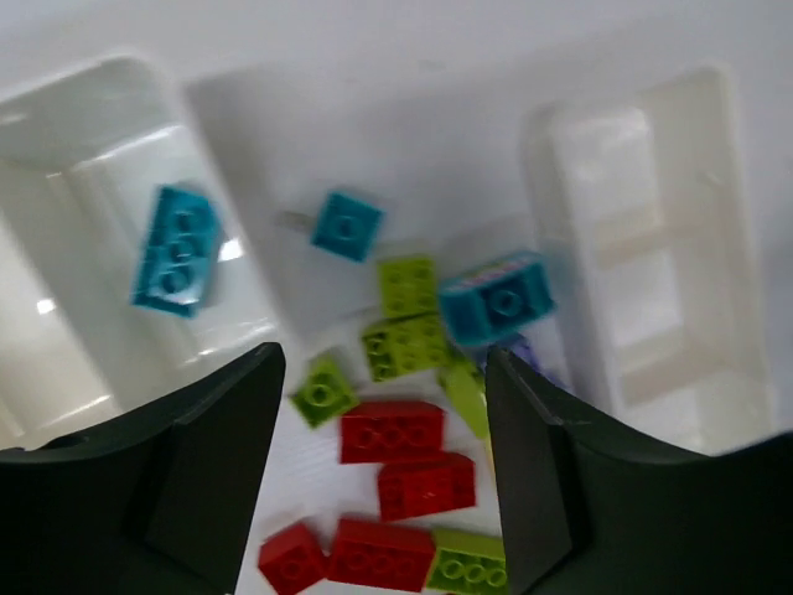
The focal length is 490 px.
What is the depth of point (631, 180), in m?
0.299
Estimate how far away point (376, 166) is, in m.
0.277
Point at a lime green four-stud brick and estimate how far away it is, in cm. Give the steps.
Pixel: (326, 396)
Edges: (296, 408), (343, 377)
Apparent span = √((343 − 296)² + (408 − 377)²) = 56 px
True span ≈ 3.3 cm
Distance from the camera = focal length × true span ÷ apparent span = 490 × 3.3 ÷ 56 = 28.9 cm
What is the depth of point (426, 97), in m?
0.273
